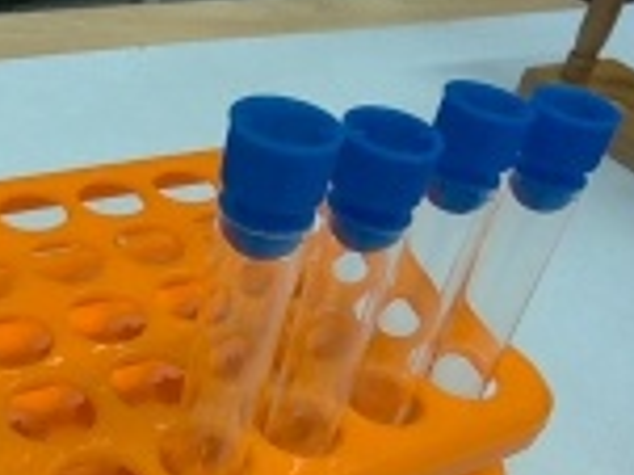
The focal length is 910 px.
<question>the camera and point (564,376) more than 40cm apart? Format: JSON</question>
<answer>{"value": false}</answer>
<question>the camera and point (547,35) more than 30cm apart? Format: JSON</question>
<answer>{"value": true}</answer>
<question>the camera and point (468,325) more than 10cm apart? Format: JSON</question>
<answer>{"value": true}</answer>
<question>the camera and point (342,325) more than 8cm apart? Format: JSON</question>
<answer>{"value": true}</answer>
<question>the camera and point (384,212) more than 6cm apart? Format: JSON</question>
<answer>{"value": true}</answer>
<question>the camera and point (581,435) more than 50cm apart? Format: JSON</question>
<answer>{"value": false}</answer>
